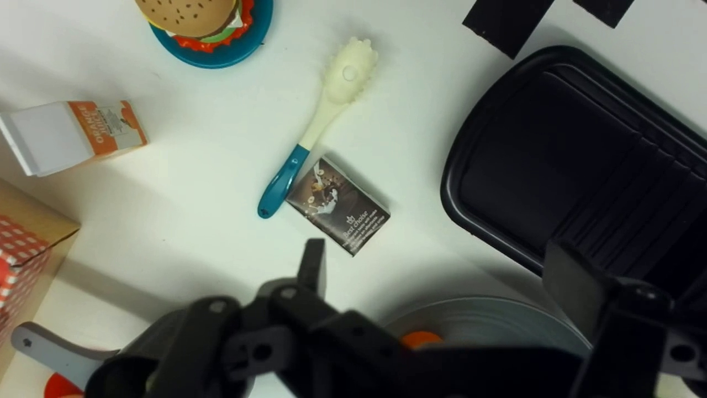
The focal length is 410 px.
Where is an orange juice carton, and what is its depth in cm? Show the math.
Pixel: (83, 136)
Opposite edges: (67, 102), (79, 163)
Size in the image = sqrt((79 - 67)**2 + (163 - 102)**2) = 62 px
Physical size ~ 3.9 cm
Distance = focal length * physical size / size in the image = 410 * 3.9 / 62 = 25.8 cm
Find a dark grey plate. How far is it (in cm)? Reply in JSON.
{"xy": [496, 312], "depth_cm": 35.4}
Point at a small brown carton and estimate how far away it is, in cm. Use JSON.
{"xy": [339, 207], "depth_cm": 32.8}
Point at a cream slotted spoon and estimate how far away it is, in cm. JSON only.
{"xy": [326, 113], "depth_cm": 32.0}
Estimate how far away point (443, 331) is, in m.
0.367
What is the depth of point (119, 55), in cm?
31.8
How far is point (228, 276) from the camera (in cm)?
36.8
